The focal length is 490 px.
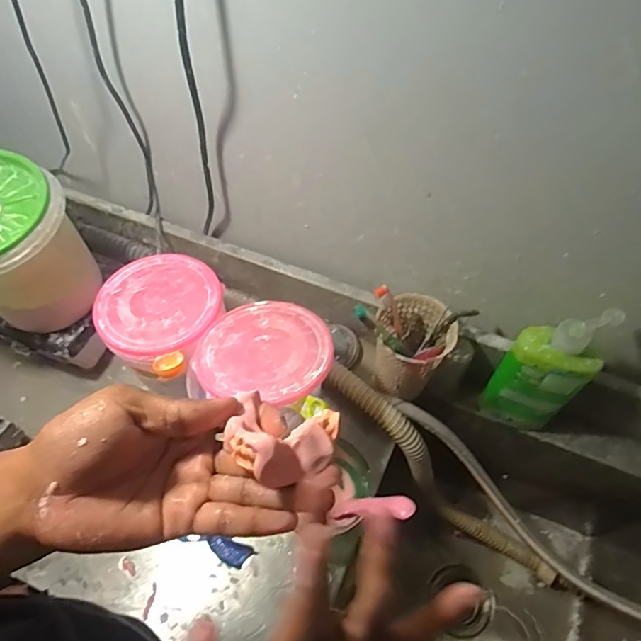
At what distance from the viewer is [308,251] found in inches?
28.27

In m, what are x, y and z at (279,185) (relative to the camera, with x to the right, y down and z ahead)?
(-0.052, -0.167, 0.633)

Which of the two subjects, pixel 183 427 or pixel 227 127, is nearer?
pixel 183 427

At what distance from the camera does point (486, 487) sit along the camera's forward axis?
0.71 m

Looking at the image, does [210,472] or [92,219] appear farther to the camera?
[92,219]

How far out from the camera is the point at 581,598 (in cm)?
78.9

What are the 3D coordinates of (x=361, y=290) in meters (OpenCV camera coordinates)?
(0.058, -0.039, 0.693)

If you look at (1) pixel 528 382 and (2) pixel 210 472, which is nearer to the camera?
(2) pixel 210 472

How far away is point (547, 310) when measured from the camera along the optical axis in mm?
594

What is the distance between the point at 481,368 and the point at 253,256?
0.36 m

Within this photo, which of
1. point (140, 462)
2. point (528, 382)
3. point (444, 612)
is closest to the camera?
point (444, 612)

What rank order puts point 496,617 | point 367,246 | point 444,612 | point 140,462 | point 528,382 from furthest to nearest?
point 496,617, point 367,246, point 528,382, point 140,462, point 444,612

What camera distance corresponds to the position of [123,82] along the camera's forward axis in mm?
600

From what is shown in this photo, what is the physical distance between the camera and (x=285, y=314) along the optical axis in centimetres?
60.1

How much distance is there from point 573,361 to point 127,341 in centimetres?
51.2

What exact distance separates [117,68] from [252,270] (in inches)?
11.82

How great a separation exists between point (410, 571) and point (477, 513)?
0.535 ft

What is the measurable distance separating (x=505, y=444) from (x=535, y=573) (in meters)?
0.28

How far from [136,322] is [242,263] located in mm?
206

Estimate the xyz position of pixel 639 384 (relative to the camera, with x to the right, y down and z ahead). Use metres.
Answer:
(0.399, 0.083, 0.605)

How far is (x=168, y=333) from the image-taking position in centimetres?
58.2

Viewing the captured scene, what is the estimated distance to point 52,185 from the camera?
0.60 metres

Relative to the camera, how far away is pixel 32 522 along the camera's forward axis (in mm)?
254
